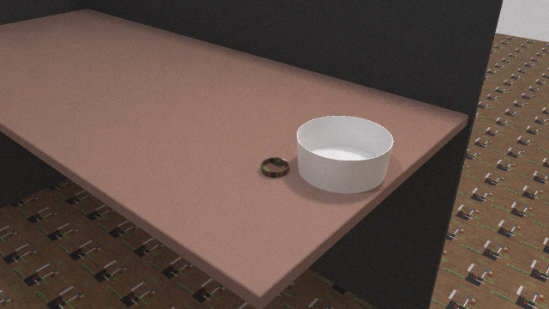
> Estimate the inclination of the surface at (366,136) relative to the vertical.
About 4°
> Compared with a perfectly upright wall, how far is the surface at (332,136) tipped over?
About 4°
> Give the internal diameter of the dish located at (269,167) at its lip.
About 51 millimetres
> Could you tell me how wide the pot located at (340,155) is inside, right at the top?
About 184 millimetres
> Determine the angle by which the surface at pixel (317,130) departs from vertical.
About 4°
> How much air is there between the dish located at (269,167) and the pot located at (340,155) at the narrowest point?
About 18 millimetres
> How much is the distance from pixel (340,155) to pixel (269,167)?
About 157 millimetres
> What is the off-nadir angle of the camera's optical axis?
About 60°
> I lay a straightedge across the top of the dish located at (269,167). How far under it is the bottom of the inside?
About 11 millimetres
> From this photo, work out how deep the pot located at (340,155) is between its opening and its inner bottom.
About 72 millimetres
